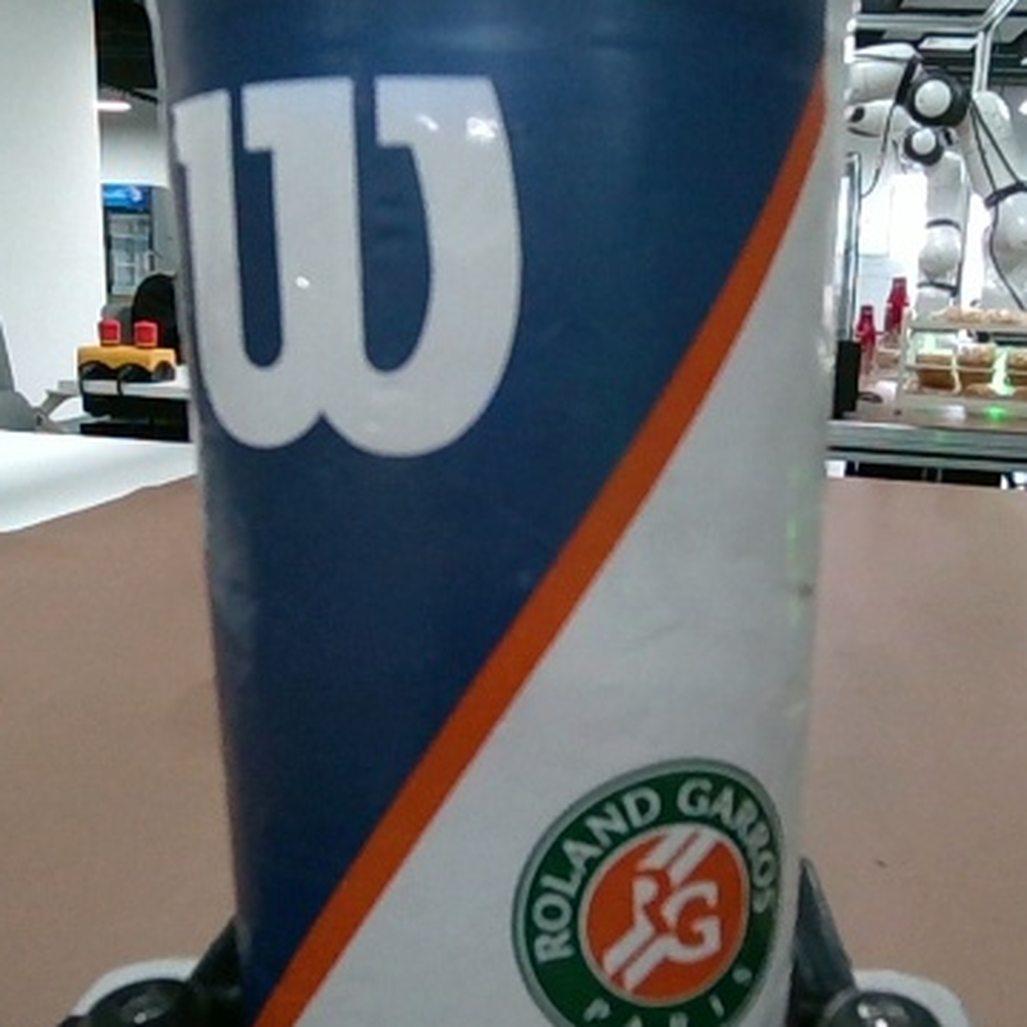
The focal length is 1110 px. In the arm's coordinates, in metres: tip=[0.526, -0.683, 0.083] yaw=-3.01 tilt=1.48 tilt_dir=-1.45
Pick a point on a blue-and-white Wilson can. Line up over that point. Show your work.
Blue-and-white Wilson can: at (504, 87)
Spot straight below the gripper: below the image
Error right in the image ≈ -0.002 m
Error up in the image ≈ -0.060 m, ignoring height (the point only appears above the landing spot because of the viewpoint)
Image right, in the arm's axes = (cos(yaw), sin(yaw)) = (cos(-3.01), sin(-3.01)) = (-0.991, -0.131)
Image up, in the arm's axes = (-sin(yaw), cos(yaw)) = (0.131, -0.991)
Move = error right · image right + error up · image up = -0.002 · (-0.991, -0.131) + (-0.060) · (0.131, -0.991) = (-0.006, 0.060) m
Target = tip + move = (0.526, -0.683) + (-0.006, 0.060) = (0.520, -0.623) m
Distance to move = √((-0.006)² + 0.060²) = 0.060 m
Already lined up (within 0.02 m)? 0.060 ≥ 0.02, so no
